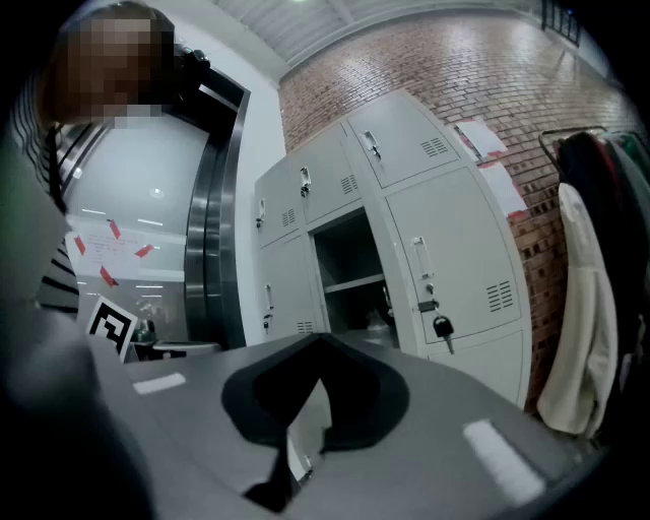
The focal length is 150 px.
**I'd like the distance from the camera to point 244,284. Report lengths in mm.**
641 mm

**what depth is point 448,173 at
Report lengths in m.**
0.327 m

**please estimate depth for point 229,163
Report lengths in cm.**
70.0 cm

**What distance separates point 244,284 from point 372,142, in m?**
0.774 m

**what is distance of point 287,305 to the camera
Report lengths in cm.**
56.7 cm

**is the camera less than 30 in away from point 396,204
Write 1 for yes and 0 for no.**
1

